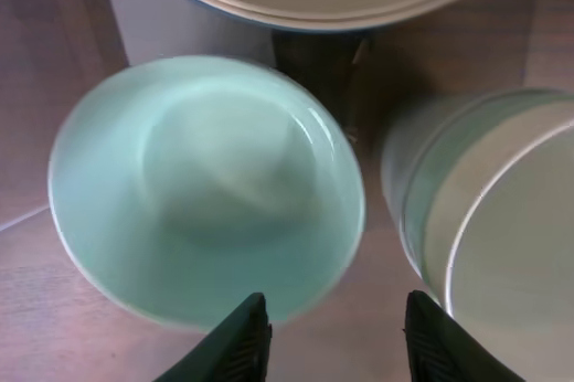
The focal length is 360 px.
what's the side-to-side gap from the fingers to the green bowl at (205, 193)
I need it in inches. Tell me briefly.
Should be 2.8in left.
Moving forward 6in along where it's aimed, does the hand stay short of the green bowl at (205, 193)?
no
